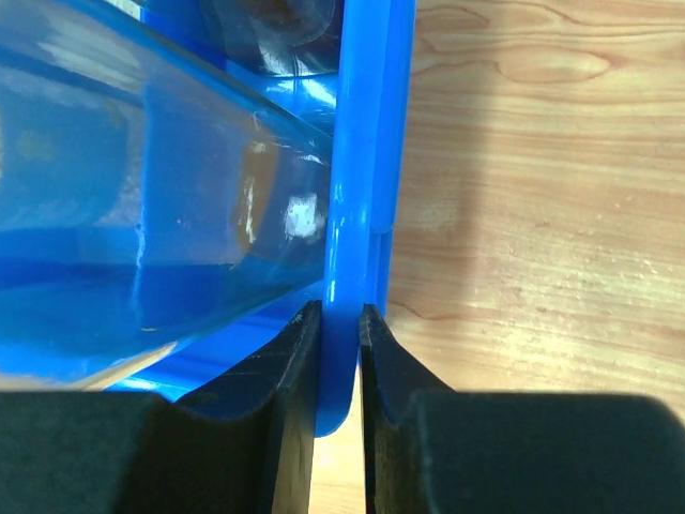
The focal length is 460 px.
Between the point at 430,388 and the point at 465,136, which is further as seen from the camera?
the point at 465,136

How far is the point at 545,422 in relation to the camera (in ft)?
0.10

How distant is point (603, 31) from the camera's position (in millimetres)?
177

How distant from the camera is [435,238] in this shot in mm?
203

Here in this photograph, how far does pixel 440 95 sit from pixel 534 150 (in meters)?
0.05

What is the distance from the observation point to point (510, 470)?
0.097 ft

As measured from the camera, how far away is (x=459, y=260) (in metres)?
0.20

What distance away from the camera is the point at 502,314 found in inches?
7.82

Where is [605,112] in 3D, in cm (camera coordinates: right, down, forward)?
(10.6, -5.8, 18.0)

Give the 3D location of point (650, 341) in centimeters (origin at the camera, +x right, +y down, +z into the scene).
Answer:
(12.7, 3.5, 18.4)

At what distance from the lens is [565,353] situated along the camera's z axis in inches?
7.61

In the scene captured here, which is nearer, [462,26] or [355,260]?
[355,260]

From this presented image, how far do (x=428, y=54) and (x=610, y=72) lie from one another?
0.07m

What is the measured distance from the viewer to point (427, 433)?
3.1 cm

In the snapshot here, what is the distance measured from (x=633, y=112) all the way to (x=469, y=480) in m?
0.20

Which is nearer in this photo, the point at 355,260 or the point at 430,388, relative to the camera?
the point at 430,388

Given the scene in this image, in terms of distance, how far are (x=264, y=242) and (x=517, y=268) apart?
10.8 cm

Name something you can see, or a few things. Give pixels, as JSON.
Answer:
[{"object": "cruet", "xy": [124, 161]}]
